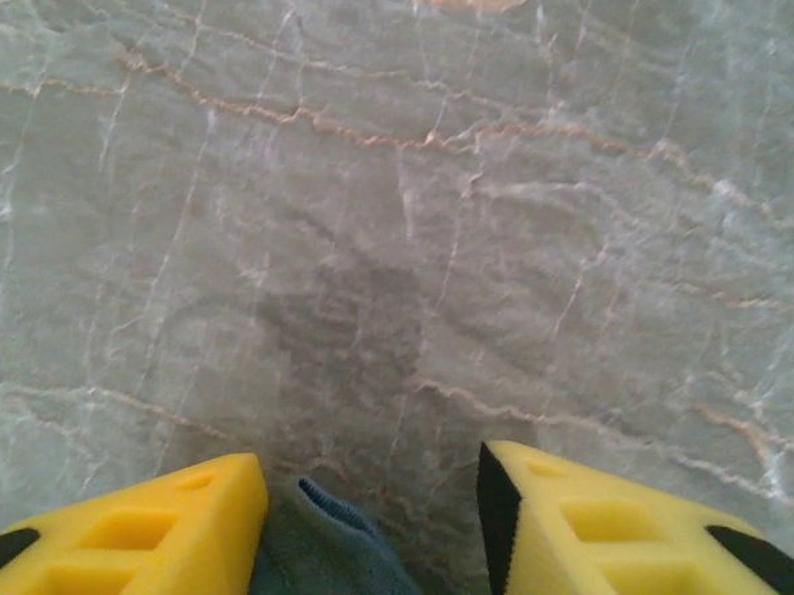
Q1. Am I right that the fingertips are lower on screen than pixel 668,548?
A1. no

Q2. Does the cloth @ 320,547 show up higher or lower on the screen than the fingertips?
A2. lower

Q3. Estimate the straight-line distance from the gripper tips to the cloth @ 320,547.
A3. 1.5 centimetres

